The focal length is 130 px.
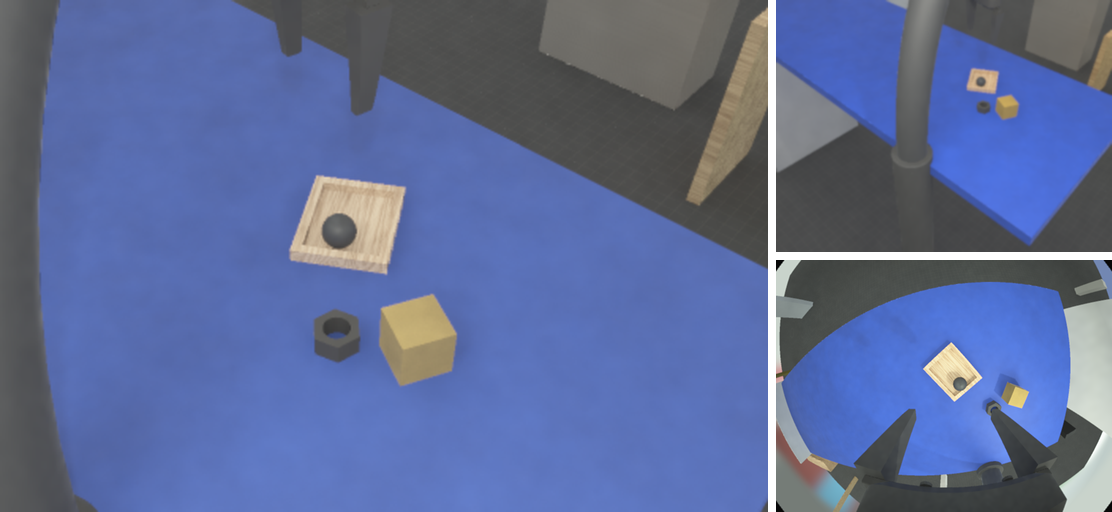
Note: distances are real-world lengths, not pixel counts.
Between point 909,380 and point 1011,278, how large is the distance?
1551 millimetres

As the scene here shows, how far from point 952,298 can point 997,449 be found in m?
0.405

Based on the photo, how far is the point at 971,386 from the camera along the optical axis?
27.0 cm

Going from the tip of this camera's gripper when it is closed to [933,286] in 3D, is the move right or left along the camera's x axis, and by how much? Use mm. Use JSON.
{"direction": "left", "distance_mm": 117}

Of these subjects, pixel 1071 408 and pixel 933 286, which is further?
pixel 933 286

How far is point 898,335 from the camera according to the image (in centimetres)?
24.7

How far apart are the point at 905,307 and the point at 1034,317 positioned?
304 mm

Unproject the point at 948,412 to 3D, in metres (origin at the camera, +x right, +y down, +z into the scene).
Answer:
(0.009, 0.060, 0.288)

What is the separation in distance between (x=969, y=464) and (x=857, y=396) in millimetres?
384

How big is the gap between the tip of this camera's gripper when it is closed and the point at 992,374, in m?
0.173

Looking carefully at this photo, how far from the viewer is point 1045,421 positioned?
0.289 metres

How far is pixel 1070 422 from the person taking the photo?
132.4 cm

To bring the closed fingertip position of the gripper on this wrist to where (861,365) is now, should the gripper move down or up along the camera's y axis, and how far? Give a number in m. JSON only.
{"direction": "up", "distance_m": 0.081}

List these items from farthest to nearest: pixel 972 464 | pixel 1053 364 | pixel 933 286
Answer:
pixel 933 286 > pixel 972 464 > pixel 1053 364

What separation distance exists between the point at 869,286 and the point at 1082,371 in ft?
6.472

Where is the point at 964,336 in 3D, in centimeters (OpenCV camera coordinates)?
(4.2, -10.2, 24.3)

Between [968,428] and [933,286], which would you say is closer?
[968,428]

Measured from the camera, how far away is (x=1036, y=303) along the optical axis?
20.7cm

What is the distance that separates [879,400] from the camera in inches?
11.34

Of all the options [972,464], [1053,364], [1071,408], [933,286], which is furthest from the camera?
[933,286]

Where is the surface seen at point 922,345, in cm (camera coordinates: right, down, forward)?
(-4.4, -8.3, 25.1)

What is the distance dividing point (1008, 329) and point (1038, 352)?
100 mm

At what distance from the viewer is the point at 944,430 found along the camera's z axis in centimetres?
30.2

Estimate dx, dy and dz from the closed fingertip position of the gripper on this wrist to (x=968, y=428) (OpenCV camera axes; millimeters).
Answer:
(50, 77, 171)

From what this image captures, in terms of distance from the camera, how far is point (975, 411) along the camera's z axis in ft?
0.936

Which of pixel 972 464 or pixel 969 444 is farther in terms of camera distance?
pixel 972 464

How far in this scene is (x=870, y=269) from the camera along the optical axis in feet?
2.895
